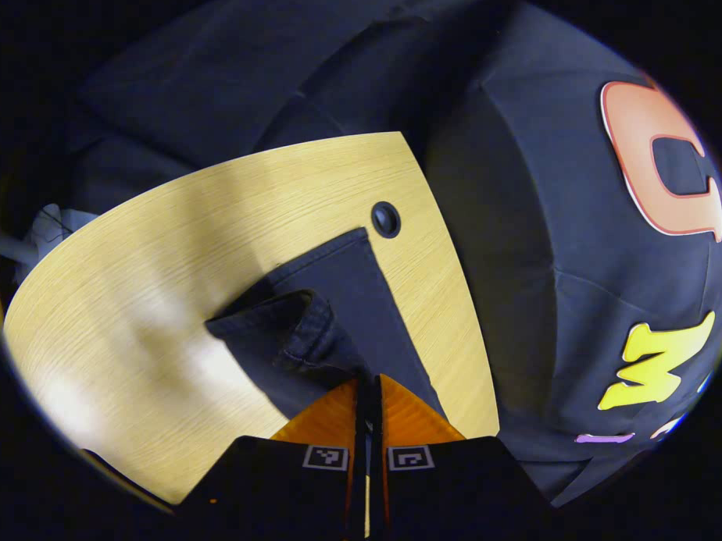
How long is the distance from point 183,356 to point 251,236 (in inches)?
5.55

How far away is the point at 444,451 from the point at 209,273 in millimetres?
217

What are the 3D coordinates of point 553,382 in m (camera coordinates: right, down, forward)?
(0.455, 0.301, 0.404)

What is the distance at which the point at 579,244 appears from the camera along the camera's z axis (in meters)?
0.260

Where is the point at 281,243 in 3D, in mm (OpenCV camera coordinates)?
(-79, -31, 239)

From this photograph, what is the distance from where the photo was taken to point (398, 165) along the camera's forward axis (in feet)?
1.232

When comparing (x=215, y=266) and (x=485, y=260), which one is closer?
(x=215, y=266)

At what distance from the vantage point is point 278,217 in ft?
0.784

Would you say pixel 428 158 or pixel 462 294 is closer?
pixel 428 158

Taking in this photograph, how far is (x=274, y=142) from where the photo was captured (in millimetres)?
511

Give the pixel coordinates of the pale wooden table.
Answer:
[150,265]

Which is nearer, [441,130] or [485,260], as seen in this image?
[441,130]

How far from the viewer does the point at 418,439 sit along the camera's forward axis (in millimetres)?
71

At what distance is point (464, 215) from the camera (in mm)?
398

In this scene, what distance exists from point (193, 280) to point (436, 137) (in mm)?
407

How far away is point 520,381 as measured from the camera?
1.596ft

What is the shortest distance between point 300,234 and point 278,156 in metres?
0.106

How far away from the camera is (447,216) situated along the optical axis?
43.0 cm

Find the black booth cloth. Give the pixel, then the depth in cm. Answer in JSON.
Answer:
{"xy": [564, 250], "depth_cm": 28.2}
